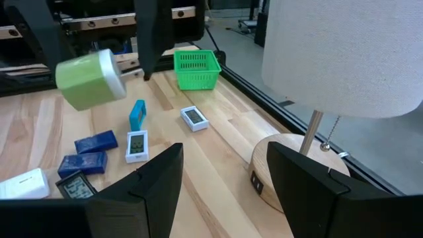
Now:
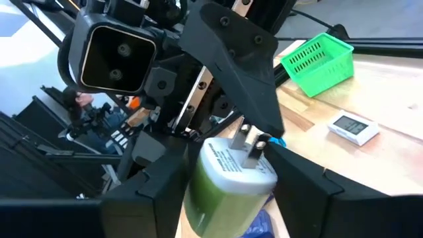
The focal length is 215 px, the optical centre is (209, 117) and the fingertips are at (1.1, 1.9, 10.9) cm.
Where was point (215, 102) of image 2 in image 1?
[109, 39]
